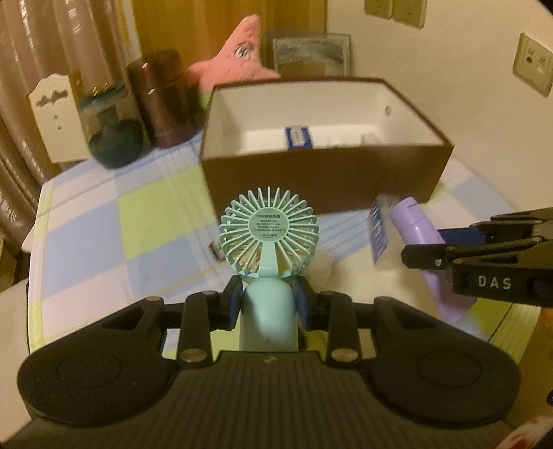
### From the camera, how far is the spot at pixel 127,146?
Roughly 440 millimetres from the viewpoint.

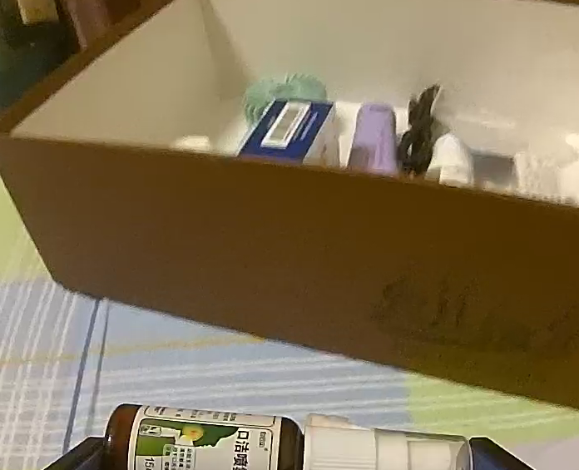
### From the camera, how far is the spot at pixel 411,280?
Roughly 253 millimetres from the viewpoint.

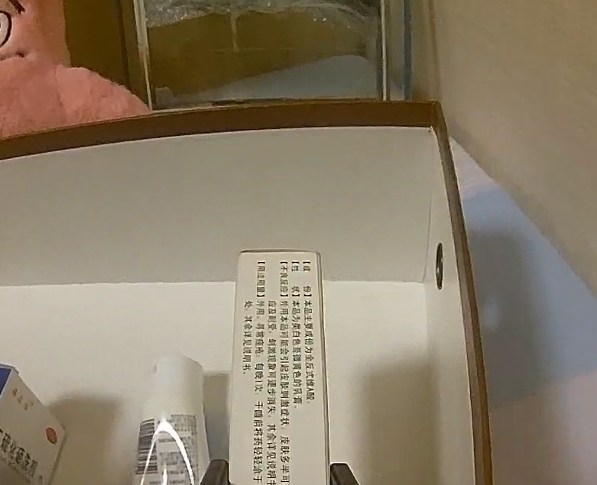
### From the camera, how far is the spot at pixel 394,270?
Roughly 311 millimetres from the viewpoint.

